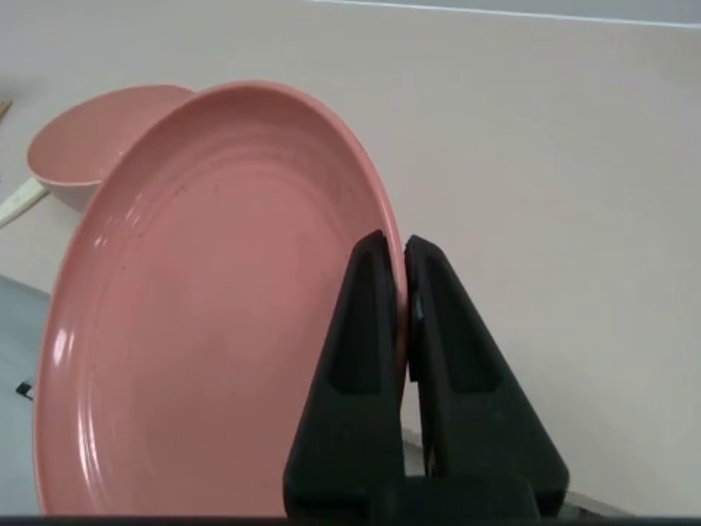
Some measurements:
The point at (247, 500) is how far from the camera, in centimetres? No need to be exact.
Approximately 14 cm.
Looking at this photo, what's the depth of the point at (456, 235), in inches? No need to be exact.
Approximately 14 in.
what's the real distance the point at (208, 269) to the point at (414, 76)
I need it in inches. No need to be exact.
Approximately 17 in.
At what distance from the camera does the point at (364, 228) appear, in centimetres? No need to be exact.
Approximately 13 cm.
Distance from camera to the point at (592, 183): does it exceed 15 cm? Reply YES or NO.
YES.
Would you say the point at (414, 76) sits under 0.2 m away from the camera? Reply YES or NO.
NO.
